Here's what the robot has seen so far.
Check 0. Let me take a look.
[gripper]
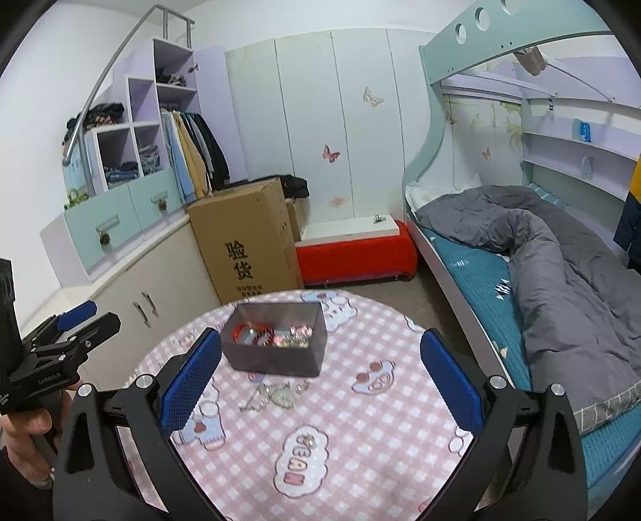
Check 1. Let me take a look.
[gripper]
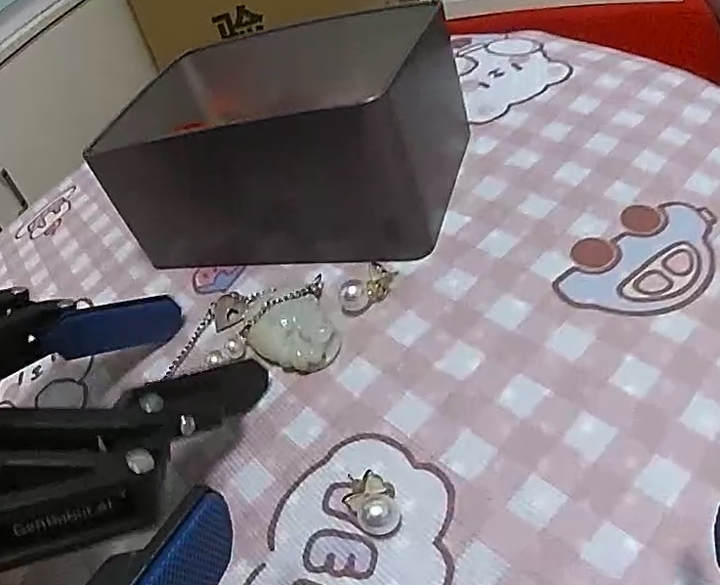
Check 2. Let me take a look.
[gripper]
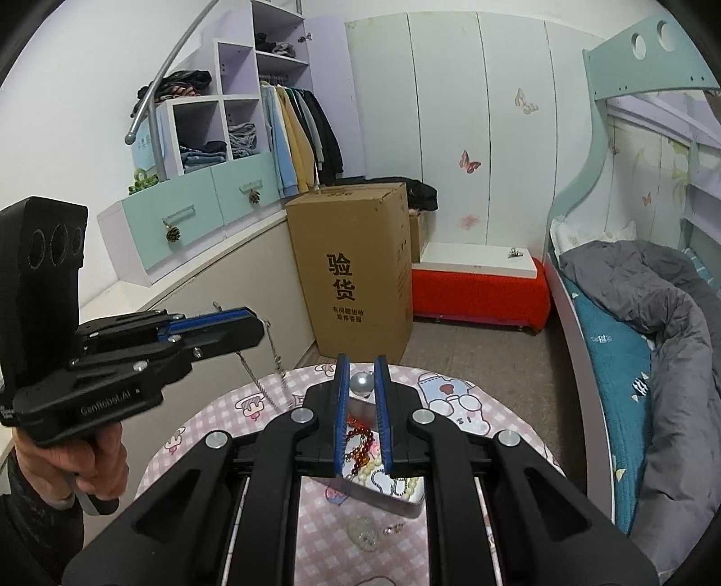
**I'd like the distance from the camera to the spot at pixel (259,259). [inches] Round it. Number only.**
40

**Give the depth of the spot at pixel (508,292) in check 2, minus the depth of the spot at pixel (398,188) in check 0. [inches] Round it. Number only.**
-16

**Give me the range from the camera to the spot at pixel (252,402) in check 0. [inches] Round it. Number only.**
11

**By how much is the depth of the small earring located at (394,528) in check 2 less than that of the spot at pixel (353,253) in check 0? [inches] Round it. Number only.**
52

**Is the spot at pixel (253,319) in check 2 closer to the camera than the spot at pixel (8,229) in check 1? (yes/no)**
Yes.

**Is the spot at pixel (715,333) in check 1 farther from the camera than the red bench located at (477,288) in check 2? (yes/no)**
No.

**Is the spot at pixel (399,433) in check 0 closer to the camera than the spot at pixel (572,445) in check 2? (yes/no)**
Yes.

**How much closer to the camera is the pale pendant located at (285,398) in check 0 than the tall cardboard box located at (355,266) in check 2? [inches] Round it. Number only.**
32

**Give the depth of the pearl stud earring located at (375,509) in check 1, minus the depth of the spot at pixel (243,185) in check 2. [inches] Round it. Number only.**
-33

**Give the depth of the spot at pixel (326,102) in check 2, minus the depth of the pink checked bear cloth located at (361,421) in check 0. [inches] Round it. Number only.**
42

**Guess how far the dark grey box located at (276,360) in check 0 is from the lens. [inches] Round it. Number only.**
12

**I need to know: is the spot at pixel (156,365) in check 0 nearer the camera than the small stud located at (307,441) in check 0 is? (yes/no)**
No.

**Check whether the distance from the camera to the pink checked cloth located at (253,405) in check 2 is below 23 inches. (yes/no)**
Yes.

